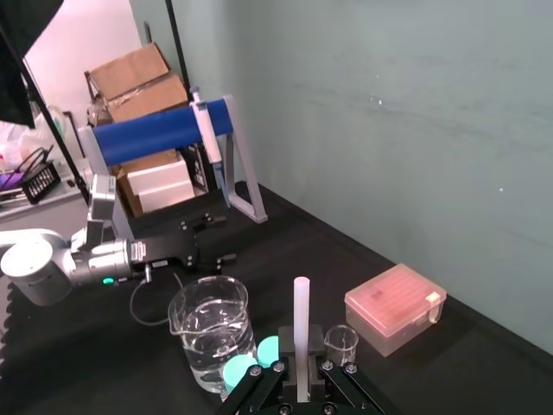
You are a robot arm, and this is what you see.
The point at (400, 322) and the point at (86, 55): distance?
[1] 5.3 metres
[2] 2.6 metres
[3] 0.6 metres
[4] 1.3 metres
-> 2
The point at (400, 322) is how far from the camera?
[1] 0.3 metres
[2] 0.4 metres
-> 2
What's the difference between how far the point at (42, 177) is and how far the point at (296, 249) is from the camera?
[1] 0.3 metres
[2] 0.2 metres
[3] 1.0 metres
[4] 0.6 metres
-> 4
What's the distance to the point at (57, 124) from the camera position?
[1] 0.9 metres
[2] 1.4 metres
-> 2
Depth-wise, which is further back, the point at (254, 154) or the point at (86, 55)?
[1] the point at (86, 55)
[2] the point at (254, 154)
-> 1
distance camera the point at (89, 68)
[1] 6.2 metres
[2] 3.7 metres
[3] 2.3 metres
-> 3
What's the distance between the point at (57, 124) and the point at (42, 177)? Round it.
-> 0.3 metres
